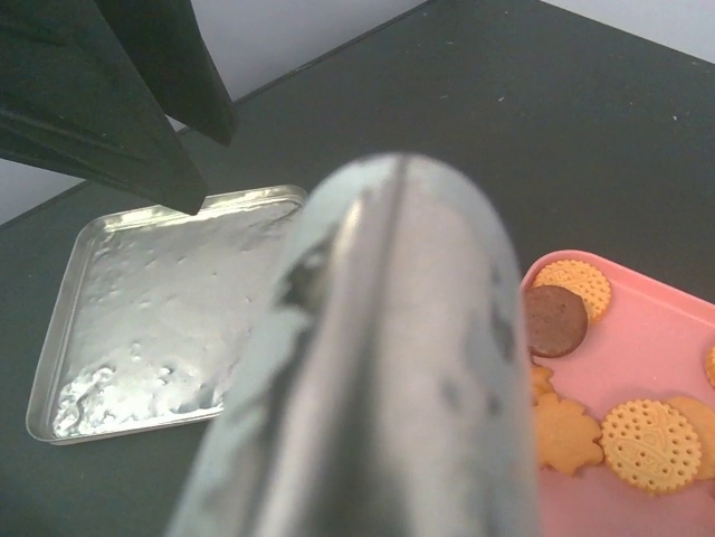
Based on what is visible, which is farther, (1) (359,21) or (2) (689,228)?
(1) (359,21)

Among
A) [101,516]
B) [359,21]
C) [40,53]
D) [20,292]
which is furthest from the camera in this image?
[359,21]

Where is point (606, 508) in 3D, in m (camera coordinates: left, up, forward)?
(-0.127, -0.122, 0.238)

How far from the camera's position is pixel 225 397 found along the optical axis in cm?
29.7

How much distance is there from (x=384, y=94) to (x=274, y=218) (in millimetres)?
188

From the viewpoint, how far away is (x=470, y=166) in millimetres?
405

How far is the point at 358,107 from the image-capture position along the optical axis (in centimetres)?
47.1

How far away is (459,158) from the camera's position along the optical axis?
16.21 inches

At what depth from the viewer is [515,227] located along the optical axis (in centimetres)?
35.8

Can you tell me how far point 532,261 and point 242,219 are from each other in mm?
224

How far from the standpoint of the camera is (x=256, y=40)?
1.716ft

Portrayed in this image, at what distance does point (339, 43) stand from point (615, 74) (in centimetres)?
31.8

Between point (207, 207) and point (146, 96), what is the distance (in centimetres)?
27.1

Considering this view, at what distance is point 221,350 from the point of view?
317 mm

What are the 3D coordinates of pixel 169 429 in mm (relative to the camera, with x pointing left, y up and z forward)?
(112, -96, 292)

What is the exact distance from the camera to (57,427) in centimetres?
29.7

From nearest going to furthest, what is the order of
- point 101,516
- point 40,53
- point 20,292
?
point 40,53
point 101,516
point 20,292

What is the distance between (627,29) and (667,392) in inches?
17.65

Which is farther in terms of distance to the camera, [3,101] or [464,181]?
[464,181]

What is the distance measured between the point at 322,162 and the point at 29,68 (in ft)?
1.019

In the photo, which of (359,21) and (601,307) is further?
(359,21)

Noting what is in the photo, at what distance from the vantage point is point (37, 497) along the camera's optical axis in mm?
276

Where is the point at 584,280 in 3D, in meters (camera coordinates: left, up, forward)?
(-0.149, -0.008, 0.309)
